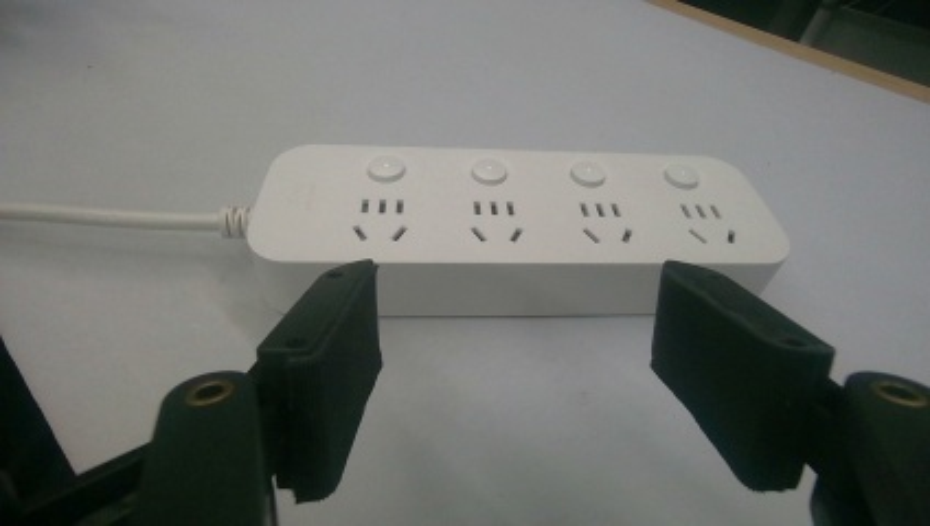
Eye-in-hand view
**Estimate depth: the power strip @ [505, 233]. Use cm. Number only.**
17.2

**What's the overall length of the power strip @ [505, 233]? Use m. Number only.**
0.199

